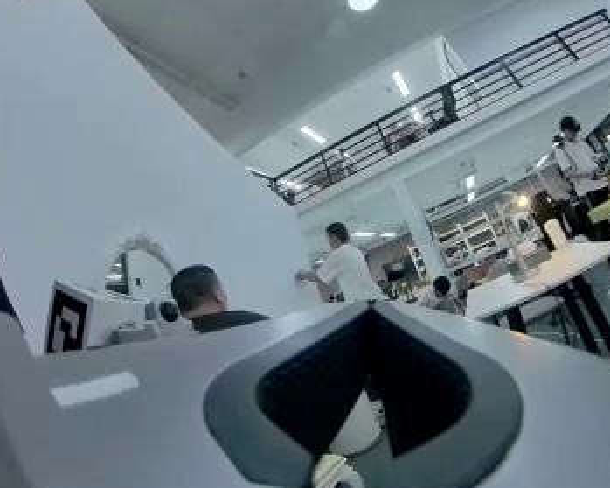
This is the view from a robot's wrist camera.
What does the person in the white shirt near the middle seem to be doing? They seem to be reaching out toward the big white wall or panel.
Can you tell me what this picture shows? It's a tilted view of a bright indoor workspace with several people, white tables, an ornate mirror and an upper level with a black railing, seen past a dark gripper.
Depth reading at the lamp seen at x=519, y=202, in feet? 3.3 feet
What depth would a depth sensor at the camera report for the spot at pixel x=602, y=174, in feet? 4.8 feet
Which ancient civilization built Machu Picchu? The Inca
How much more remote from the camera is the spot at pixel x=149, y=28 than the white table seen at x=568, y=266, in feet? 9.6 feet
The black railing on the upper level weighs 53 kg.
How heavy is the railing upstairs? 53 kg
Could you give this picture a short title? Busy workspace below a railed balcony
